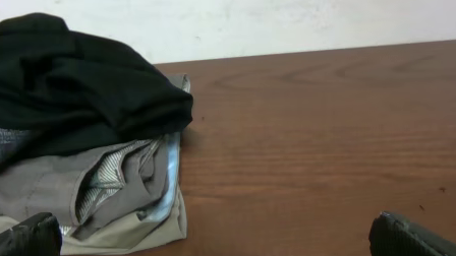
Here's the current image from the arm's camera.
### Lateral offset direction of the black garment at (x=33, y=76) relative to the TCP: left or right?
Left.

### If we only count the gripper's forward direction, how far is the black garment at (x=33, y=76) from the fingertips?
6.9 inches.

